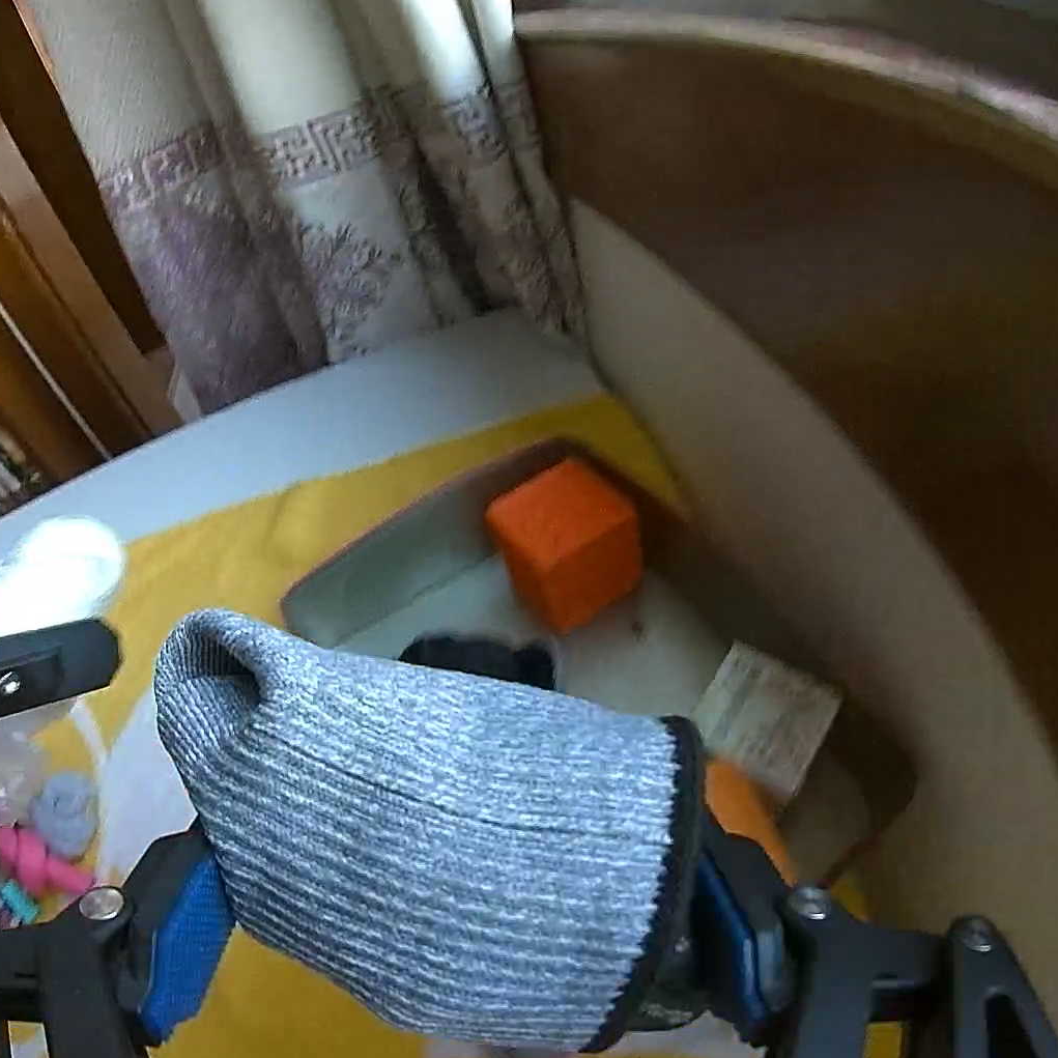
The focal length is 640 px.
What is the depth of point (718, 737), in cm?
21.2
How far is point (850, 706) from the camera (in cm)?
20.2
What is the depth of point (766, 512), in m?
0.257
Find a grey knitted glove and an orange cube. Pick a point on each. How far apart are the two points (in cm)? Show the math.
Grey knitted glove: pixel (475, 852), depth: about 8.1 cm
Orange cube: pixel (567, 534), depth: about 28.2 cm
Offset in the image plane: about 8.2 cm
Depth offset = 28.2 - 8.1 = 20.1 cm
Straight-line distance = sqrt(offset in the image plane^2 + depth offset^2) = sqrt(8.2^2 + 20.1^2) = 21.7 cm
